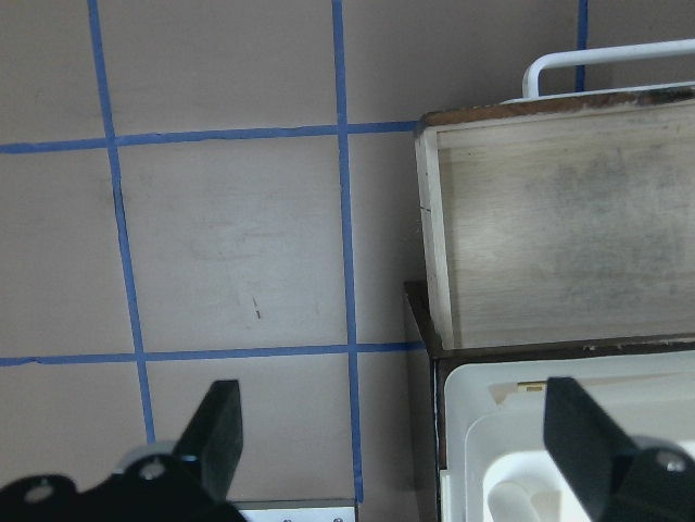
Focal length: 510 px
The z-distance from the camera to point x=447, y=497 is 354 mm.
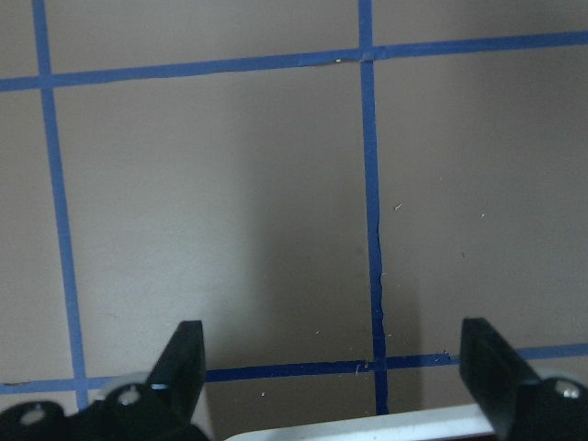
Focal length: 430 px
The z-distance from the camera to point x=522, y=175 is 324 mm.
